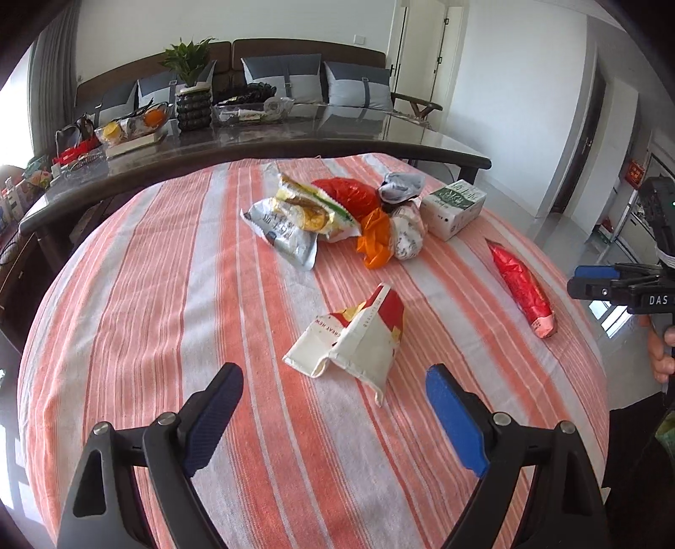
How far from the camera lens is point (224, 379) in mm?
93

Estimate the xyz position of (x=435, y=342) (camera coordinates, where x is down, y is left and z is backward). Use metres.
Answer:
(0.038, -0.076, -0.179)

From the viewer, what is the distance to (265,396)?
140 mm

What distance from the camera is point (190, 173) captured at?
0.37 metres

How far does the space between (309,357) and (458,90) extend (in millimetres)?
3145

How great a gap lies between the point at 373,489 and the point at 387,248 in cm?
18.3

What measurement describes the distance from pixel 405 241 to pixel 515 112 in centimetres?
259.6

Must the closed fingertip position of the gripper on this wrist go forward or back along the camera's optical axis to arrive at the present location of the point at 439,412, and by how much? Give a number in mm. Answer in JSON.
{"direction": "back", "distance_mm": 39}

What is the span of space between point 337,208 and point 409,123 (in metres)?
0.94

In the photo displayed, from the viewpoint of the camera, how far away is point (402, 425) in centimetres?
13.4

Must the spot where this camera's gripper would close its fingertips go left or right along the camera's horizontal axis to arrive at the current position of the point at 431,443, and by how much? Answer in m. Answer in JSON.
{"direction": "right", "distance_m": 0.059}

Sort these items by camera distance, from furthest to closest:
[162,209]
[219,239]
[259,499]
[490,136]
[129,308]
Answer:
[490,136] → [162,209] → [219,239] → [129,308] → [259,499]

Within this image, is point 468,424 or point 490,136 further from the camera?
point 490,136

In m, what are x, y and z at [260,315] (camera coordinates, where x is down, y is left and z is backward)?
(0.017, 0.051, -0.180)

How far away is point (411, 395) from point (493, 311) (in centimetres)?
12.7

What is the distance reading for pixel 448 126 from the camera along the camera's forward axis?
226.6 cm

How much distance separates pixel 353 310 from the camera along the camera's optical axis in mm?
185

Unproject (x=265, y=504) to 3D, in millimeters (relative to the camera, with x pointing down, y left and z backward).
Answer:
(108, 34, -95)

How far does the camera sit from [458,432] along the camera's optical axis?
0.238ft

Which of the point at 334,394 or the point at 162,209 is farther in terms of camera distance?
the point at 162,209

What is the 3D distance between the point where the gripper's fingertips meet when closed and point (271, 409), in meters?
0.05

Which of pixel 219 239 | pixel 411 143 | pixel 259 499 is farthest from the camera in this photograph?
pixel 411 143

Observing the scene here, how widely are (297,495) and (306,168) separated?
415 millimetres

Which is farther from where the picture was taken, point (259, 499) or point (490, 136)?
point (490, 136)

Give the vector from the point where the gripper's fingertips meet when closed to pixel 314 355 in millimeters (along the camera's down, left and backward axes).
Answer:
(4, 11, -23)

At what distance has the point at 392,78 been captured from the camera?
248.9 centimetres

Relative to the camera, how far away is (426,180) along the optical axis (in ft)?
1.29
